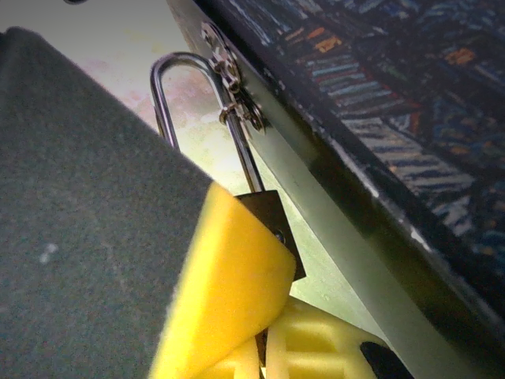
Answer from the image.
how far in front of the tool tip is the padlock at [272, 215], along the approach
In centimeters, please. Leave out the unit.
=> 0.6
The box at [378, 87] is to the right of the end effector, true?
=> Yes.
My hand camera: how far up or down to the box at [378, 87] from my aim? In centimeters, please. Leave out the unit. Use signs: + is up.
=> 6.5
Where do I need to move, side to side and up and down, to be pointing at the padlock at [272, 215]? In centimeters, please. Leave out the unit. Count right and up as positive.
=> (0.3, 2.9)
